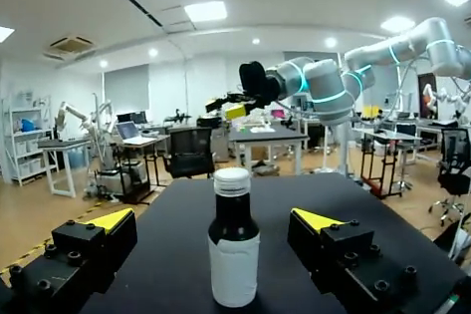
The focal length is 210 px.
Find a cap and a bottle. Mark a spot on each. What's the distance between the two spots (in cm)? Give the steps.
Cap: at (231, 181), depth ≈ 21.2 cm
Bottle: at (233, 231), depth ≈ 20.8 cm
Offset across the image ≈ 5.6 cm
Depth offset = 21.2 - 20.8 = 0.4 cm
Total distance = √(offset across the image² + depth offset²) = √(5.6² + 0.4²) = 5.6 cm
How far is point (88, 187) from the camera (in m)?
2.460
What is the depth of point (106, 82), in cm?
464.5
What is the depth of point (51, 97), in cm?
340.4
